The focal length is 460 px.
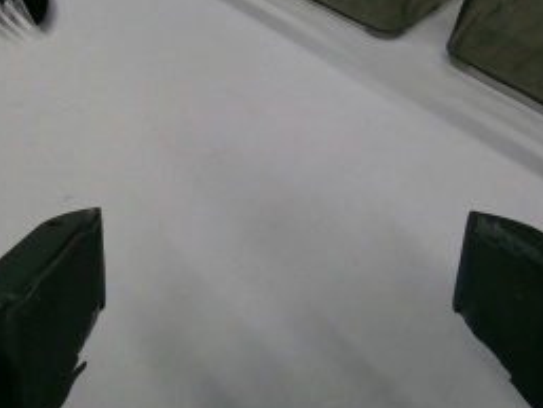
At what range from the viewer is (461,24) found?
19.1 cm

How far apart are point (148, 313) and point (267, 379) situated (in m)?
0.039

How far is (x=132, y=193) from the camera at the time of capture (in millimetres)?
158

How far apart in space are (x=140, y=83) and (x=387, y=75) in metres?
0.105

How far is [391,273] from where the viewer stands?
0.142m

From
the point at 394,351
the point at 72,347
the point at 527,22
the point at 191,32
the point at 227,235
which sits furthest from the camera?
the point at 191,32

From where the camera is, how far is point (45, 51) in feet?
0.676

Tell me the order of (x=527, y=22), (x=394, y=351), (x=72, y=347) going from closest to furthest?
1. (x=72, y=347)
2. (x=394, y=351)
3. (x=527, y=22)

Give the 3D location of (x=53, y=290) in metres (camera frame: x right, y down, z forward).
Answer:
(-0.033, 0.013, 0.067)

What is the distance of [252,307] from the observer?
0.441 ft

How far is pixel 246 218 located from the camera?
6.02 inches

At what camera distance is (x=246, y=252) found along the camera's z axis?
0.145m

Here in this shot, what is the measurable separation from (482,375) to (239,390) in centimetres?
6.4

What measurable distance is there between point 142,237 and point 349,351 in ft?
0.238

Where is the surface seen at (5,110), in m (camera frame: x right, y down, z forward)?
(-0.111, -0.039, 0.182)

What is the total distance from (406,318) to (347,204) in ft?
0.138

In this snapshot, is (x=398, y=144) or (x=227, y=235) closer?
(x=227, y=235)

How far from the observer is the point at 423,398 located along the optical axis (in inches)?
4.76

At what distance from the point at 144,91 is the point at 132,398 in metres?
0.123

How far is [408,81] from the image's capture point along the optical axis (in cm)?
19.6

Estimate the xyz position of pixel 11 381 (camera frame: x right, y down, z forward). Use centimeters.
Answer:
(-3.4, 2.3, 5.8)

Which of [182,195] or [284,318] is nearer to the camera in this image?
[284,318]

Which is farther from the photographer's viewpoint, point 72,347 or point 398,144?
point 398,144
